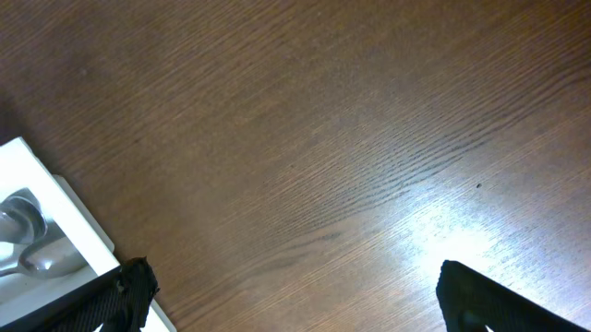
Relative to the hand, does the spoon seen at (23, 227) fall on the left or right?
left

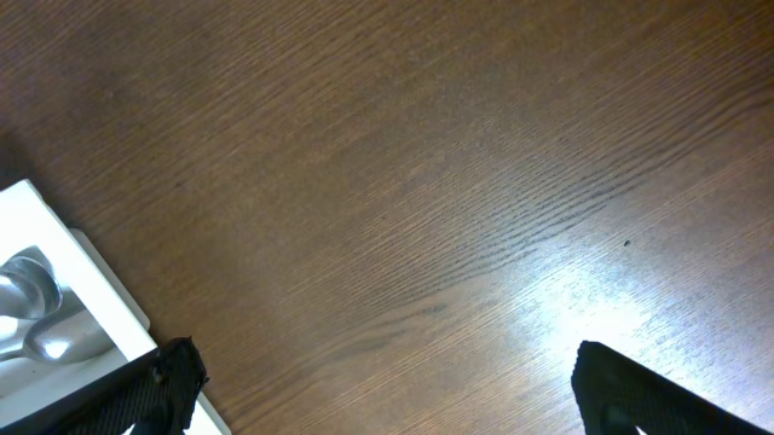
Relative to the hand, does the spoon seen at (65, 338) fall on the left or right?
left

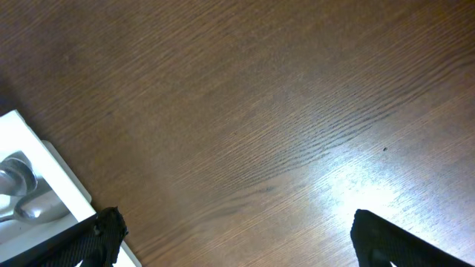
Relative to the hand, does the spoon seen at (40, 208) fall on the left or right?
left

